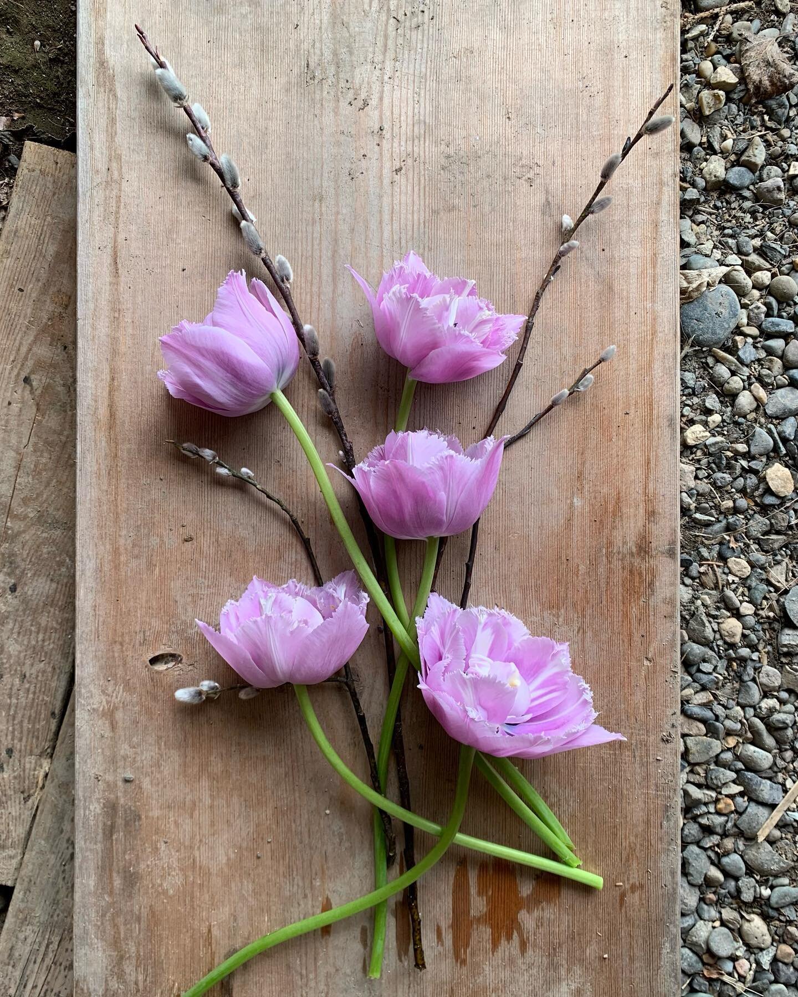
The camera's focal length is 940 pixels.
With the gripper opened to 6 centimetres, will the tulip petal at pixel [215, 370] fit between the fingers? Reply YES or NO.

YES

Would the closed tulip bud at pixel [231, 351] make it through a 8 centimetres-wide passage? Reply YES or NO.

YES

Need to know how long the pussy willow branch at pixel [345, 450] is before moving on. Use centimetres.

44.2 centimetres or so.

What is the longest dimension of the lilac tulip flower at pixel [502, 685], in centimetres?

Estimated 9.9 centimetres.

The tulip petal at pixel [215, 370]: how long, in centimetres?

5.3 centimetres, roughly.

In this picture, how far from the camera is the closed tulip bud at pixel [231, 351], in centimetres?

Its depth is about 39.9 centimetres.

